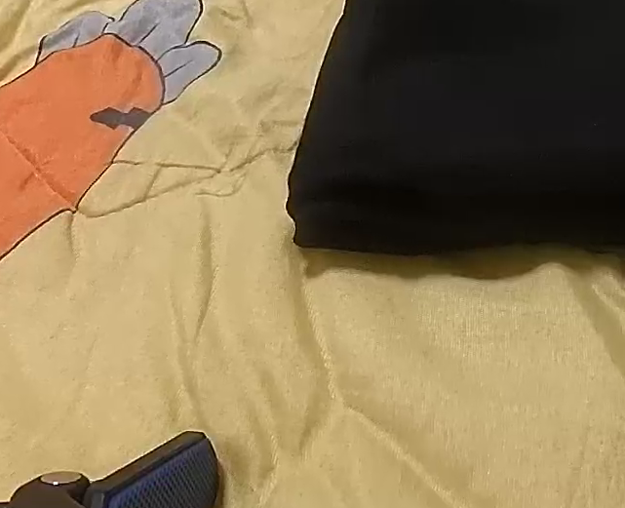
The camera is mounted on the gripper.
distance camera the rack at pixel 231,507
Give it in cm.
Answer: rack not found
